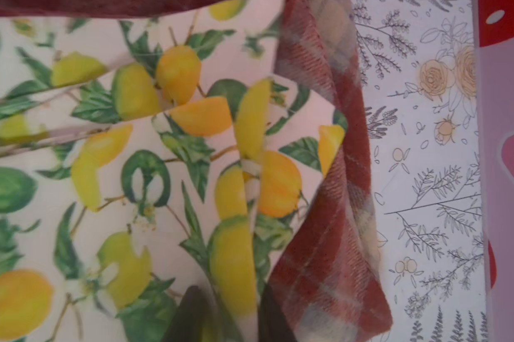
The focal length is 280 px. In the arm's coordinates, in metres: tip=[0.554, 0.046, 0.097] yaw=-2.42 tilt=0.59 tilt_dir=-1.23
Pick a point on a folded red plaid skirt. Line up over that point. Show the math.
Folded red plaid skirt: pixel (321, 245)
Going straight down, the gripper lands at: (194, 241)
Offset right in the picture ≈ 0.061 m
Offset up in the picture ≈ 0.003 m
Picture right, in the arm's axes = (cos(yaw), sin(yaw)) = (cos(-2.42), sin(-2.42)) = (-0.751, -0.661)
Picture up, in the arm's axes = (-sin(yaw), cos(yaw)) = (0.661, -0.751)
Move = offset right · picture right + offset up · picture up = 0.061 · (-0.751, -0.661) + 0.003 · (0.661, -0.751) = (-0.044, -0.043) m
Target = tip + move = (0.554, 0.046) + (-0.044, -0.043) = (0.510, 0.003) m
Distance to move = √((-0.044)² + (-0.043)²) = 0.062 m
Lined up already (within 0.02 m)? 0.062 ≥ 0.02, so no
